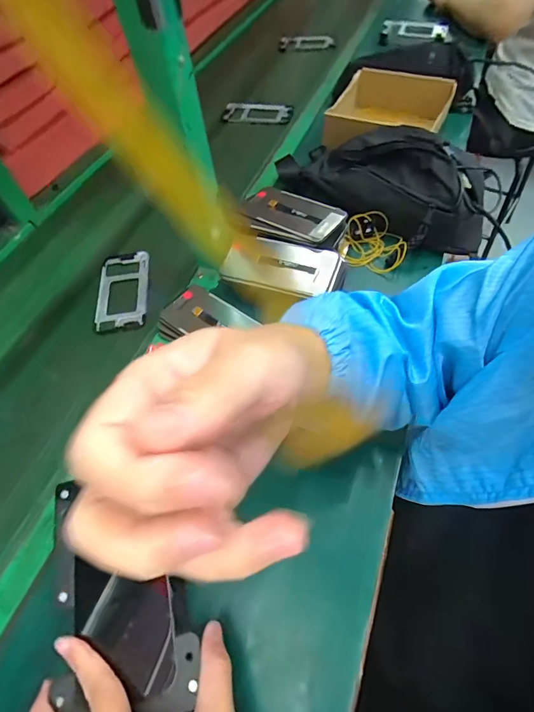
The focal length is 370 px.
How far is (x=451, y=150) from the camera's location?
0.506 meters

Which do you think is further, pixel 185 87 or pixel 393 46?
pixel 393 46

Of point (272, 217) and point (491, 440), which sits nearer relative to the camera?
point (491, 440)

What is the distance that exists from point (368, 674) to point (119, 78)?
2.288 feet

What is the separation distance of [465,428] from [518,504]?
0.207 ft

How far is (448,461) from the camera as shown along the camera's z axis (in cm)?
31.4

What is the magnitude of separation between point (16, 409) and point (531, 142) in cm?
165.2

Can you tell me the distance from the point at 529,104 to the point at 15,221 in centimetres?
140.6

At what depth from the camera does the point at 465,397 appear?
28.1 cm

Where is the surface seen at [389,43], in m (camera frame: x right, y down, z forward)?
(0.296, -0.755, 0.885)

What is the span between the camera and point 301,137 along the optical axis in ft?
2.844

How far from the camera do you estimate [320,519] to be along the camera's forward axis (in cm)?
40.1

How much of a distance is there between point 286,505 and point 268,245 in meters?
0.345

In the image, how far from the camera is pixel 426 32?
3.367 feet

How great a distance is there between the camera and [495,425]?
27.0 cm

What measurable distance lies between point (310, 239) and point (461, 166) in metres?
0.232

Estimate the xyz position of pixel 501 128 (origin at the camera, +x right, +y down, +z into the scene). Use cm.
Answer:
(54.2, -52.8, 84.8)

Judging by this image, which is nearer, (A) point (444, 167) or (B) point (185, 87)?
(B) point (185, 87)

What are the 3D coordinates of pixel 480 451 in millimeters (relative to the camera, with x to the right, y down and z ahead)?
(166, 74, 285)

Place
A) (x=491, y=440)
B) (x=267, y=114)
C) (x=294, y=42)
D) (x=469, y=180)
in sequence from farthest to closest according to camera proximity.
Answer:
(x=294, y=42) → (x=267, y=114) → (x=469, y=180) → (x=491, y=440)

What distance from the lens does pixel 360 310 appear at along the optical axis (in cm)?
27.8

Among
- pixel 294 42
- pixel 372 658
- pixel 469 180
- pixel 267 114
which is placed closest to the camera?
pixel 372 658

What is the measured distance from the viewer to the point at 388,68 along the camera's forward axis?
2.429 ft
